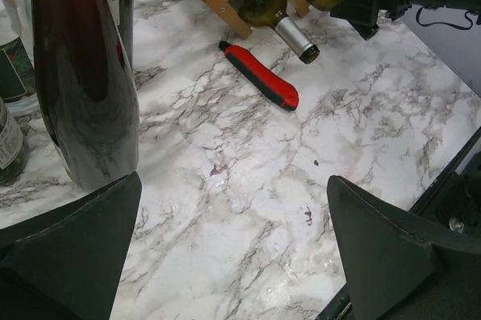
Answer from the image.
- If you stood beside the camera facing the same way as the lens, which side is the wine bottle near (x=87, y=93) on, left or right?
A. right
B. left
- B
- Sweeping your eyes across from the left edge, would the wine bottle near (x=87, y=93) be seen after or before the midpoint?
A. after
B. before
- B
